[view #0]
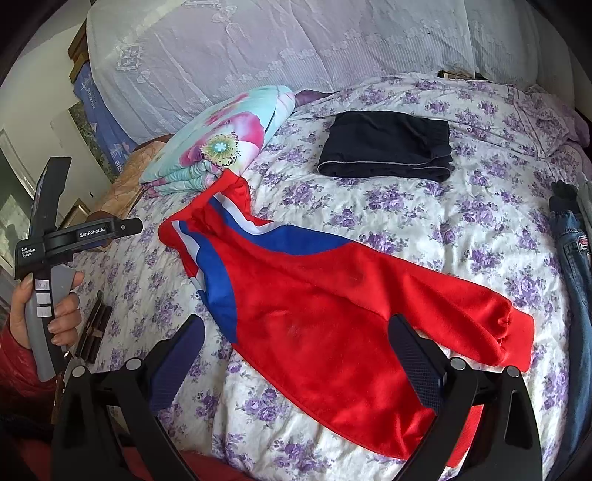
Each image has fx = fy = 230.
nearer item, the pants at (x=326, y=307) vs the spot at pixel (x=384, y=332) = the spot at pixel (x=384, y=332)
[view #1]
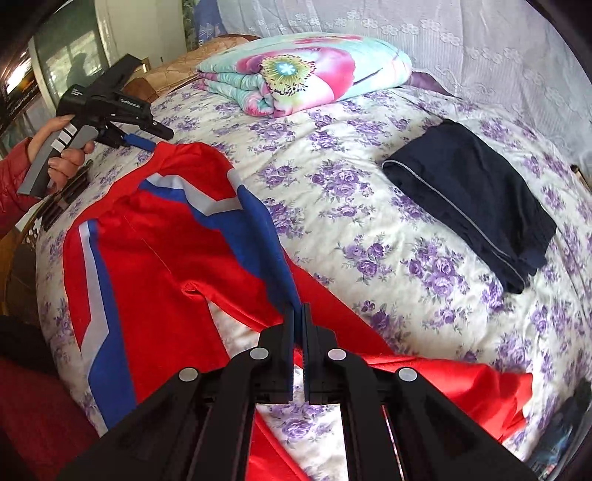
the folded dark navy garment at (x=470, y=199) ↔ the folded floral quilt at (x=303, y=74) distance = 13 inches
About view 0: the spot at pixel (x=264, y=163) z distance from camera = 21 inches
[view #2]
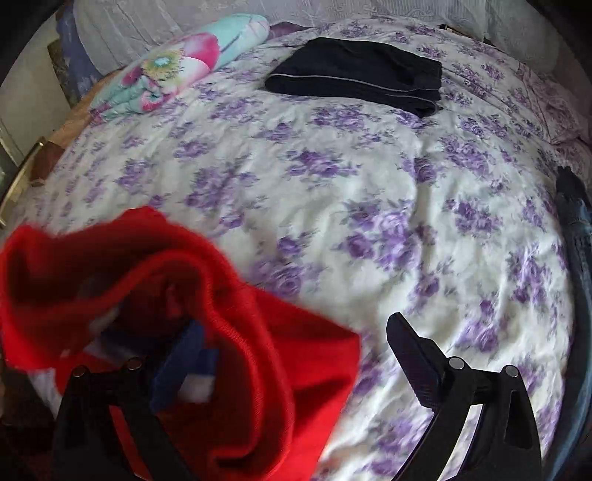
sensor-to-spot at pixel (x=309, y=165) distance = 7 inches
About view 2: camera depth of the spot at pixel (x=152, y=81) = 11 inches
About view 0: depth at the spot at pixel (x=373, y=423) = 7 inches
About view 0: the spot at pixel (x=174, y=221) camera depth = 17 inches
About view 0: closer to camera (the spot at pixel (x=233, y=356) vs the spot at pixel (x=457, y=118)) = the spot at pixel (x=233, y=356)
